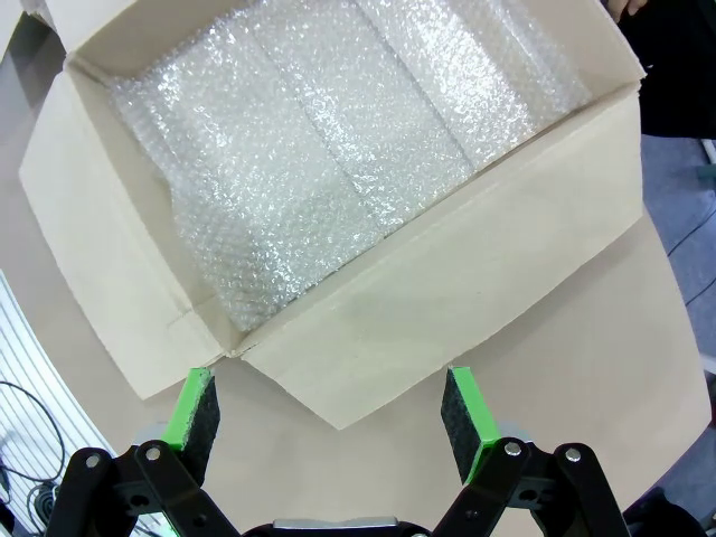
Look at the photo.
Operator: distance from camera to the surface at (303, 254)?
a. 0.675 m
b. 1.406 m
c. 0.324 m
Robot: c. 0.324 m
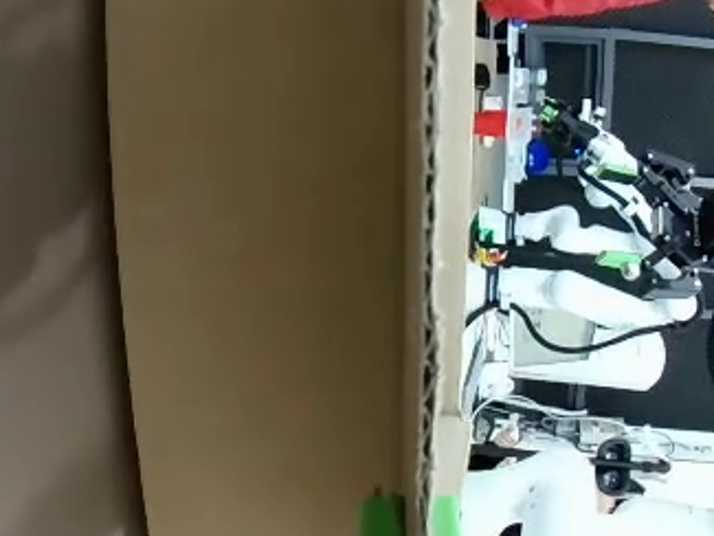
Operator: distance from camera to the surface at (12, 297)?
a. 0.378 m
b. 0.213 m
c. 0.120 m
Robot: b. 0.213 m
